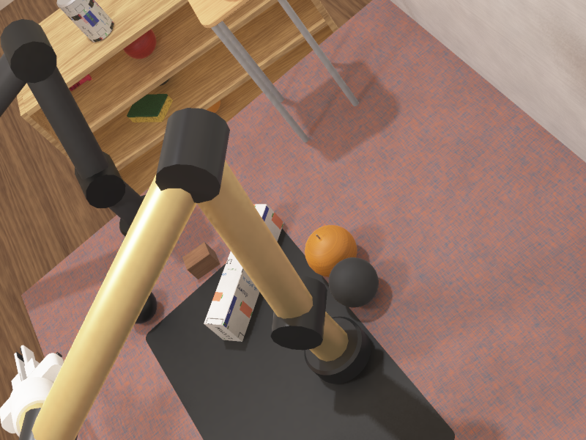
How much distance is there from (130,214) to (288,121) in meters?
0.294

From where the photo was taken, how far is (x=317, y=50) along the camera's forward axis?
146.4 cm

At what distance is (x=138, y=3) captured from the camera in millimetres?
2205

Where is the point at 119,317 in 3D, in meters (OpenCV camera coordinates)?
(-0.179, 0.101, 1.032)

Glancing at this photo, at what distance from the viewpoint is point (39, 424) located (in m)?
1.102

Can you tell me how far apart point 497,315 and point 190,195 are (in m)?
0.460

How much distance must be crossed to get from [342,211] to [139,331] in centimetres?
36.4

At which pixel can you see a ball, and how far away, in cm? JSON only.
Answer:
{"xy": [353, 282], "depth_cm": 129.6}

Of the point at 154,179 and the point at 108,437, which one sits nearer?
the point at 154,179

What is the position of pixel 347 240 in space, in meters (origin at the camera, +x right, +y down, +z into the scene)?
(0.074, 0.027, 1.354)

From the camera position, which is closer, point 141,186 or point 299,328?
point 299,328

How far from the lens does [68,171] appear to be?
316.8cm

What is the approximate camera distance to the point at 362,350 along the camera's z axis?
1.274 meters

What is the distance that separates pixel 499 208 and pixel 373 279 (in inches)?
7.60

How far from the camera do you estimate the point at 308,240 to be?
137.0 centimetres

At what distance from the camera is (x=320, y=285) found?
1227mm

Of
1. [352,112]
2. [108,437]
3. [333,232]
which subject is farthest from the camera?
[352,112]

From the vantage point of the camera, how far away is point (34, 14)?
3.832 metres
